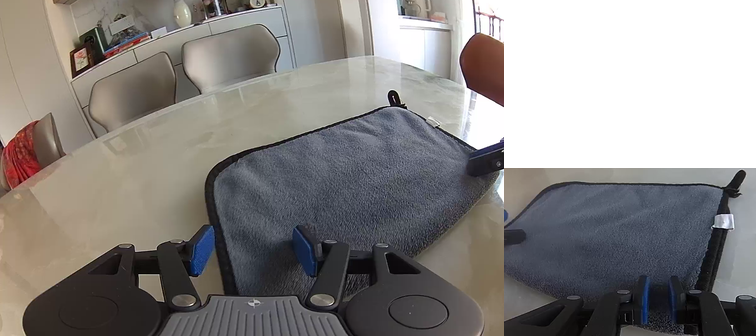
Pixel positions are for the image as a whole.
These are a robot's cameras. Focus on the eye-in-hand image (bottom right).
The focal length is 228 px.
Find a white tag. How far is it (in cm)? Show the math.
Pixel: (724, 222)
Edges: (714, 219), (734, 222)
Size in the image = sqrt((734 - 714)^2 + (222 - 219)^2) = 20 px
Physical size ≈ 1.9 cm
Depth = focal length * physical size / size in the image = 228 * 1.9 / 20 = 21.7 cm
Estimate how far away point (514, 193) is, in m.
0.415
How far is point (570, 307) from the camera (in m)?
0.082
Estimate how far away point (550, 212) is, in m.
0.278
